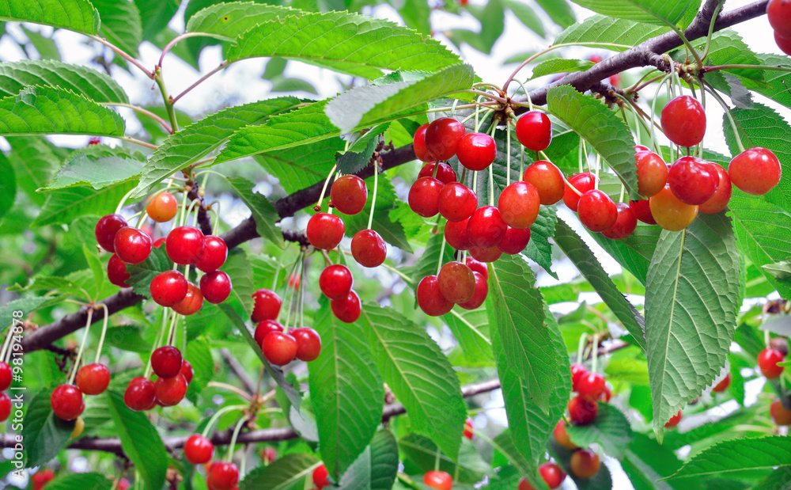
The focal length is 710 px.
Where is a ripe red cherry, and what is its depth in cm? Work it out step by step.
Position in the image: (755, 171)
Edge pixels: (728, 172), (781, 170)
Size in pixels = √((781 − 728)² + (172 − 170)²) = 53 px
True size ≈ 2.0 cm
Distance = focal length × true size ÷ size in pixels = 710 × 2.0 ÷ 53 = 26.8 cm
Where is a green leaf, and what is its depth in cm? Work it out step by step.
Position in the image: (343, 43)
Edge pixels: (239, 37), (457, 56)
Size in pixels = √((457 − 239)² + (56 − 37)²) = 219 px
True size ≈ 10.0 cm
Distance = focal length × true size ÷ size in pixels = 710 × 10.0 ÷ 219 = 32.4 cm
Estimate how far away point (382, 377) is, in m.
0.42
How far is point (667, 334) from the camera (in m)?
0.28
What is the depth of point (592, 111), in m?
0.26
